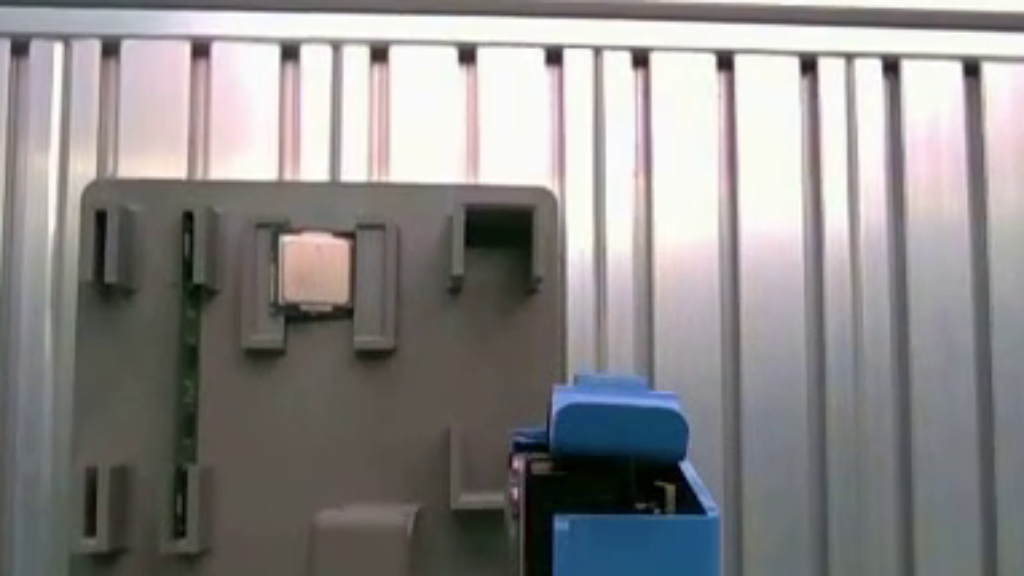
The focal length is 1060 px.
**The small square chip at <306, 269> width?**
around 3.1 cm

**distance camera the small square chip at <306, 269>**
around 45.0 cm

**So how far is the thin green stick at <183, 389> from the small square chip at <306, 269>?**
around 7.3 cm

